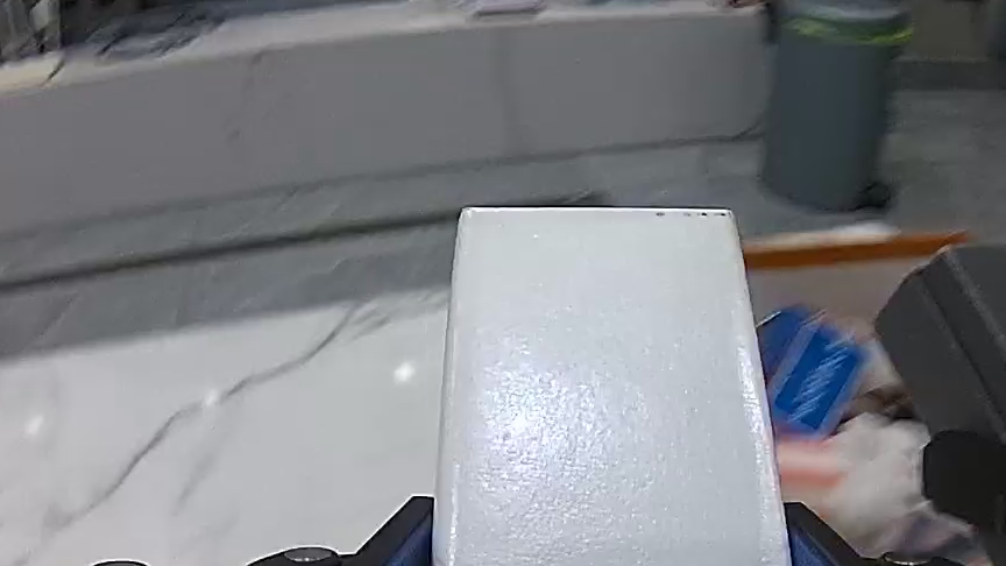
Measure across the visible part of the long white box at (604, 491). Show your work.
True size ≈ 5.1 cm
Edge pixels: (434, 493), (778, 489)
Size in pixels = √((778 − 434)² + (493 − 489)²) = 344 px
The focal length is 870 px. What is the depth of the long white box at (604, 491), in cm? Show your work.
Depth = focal length × true size / size in pixels = 870 × 5.1 / 344 = 12.9 cm
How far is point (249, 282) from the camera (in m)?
1.26
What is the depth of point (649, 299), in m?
0.15
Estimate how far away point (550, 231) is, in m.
0.15
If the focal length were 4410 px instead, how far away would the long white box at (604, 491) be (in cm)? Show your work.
Depth = focal length × true size / size in pixels = 4410 × 5.1 / 344 = 65.4 cm
